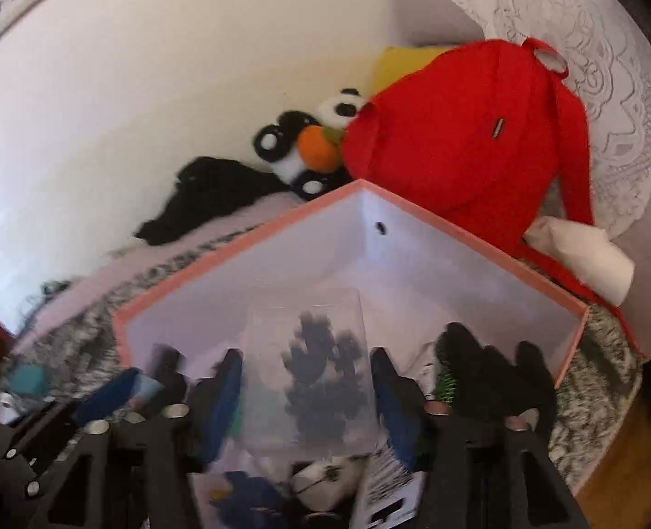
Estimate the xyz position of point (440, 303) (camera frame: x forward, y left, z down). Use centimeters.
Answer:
(33.3, -14.5, 4.7)

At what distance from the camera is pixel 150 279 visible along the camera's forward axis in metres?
0.470

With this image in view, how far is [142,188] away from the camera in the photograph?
594mm

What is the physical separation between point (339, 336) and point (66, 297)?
2.518 ft

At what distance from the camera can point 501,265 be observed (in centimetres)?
23.3

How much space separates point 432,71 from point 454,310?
38.6cm

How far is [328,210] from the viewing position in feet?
1.122

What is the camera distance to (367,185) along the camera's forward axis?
1.157 ft

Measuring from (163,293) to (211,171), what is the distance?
0.459 metres

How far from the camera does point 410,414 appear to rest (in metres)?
0.073

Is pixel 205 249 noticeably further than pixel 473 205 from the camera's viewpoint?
Yes

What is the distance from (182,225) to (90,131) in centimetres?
36.1

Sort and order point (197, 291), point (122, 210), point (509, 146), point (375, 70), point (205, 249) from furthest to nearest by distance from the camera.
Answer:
point (375, 70) → point (122, 210) → point (205, 249) → point (509, 146) → point (197, 291)

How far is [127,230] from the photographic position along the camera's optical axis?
0.629 meters

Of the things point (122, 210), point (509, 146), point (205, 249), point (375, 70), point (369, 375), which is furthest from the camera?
point (375, 70)

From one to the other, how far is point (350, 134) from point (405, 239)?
21.1cm

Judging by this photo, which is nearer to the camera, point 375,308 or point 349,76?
point 375,308

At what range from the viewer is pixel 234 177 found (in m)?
0.626

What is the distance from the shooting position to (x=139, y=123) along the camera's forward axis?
19.81 inches

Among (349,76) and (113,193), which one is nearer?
(113,193)

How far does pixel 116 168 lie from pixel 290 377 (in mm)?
720

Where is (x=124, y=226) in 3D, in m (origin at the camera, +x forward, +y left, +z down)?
(0.617, 0.540, -0.114)

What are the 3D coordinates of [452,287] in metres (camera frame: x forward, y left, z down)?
(0.306, -0.148, 0.025)
